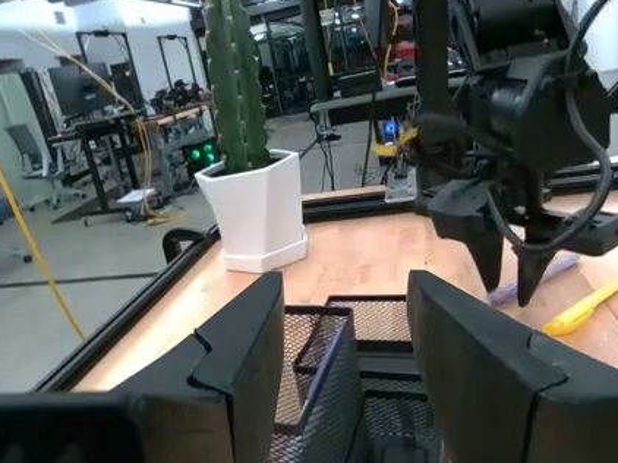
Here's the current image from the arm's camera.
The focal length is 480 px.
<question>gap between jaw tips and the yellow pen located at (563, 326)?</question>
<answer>About 37 centimeters straight-line.</answer>
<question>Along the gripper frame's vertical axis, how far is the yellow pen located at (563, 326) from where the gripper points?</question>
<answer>The gripper should go 18 centimeters down.</answer>
